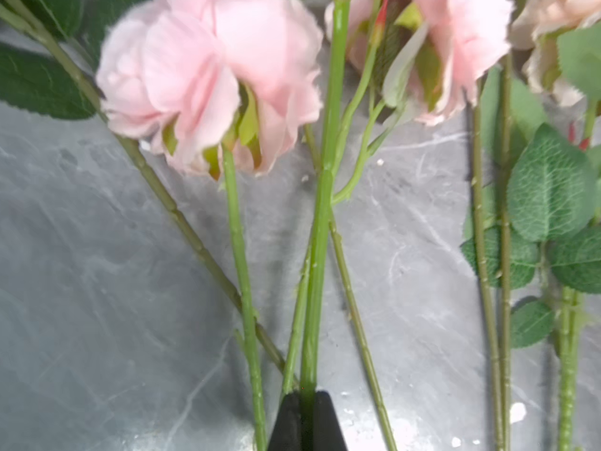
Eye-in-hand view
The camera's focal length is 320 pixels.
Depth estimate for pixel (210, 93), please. Close to 0.09 m.
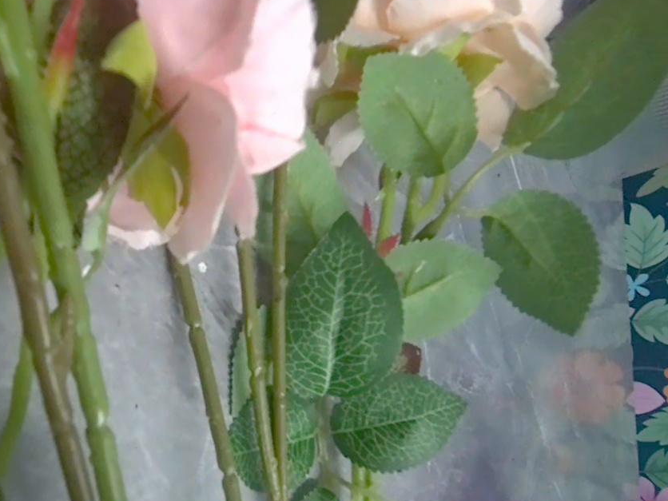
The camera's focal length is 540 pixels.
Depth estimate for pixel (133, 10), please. Close to 0.09 m.
